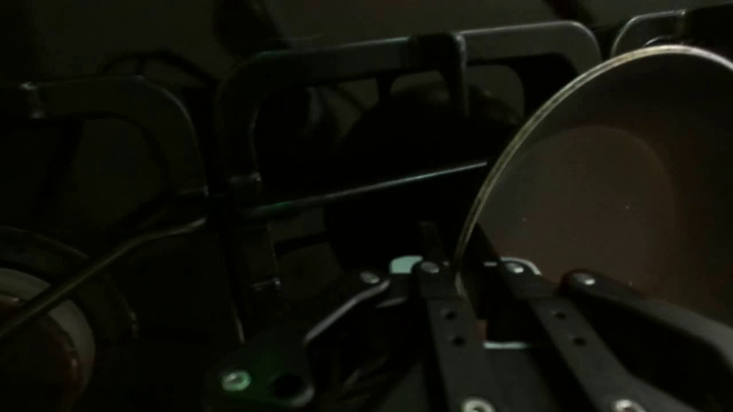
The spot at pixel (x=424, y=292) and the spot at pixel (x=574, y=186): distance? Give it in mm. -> 104
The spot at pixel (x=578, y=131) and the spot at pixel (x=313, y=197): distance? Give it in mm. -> 112
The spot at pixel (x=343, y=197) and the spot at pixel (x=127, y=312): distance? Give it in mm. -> 119
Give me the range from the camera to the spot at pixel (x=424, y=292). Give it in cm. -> 11
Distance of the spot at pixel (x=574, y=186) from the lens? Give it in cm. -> 18
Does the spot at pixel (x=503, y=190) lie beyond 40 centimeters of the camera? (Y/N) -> N
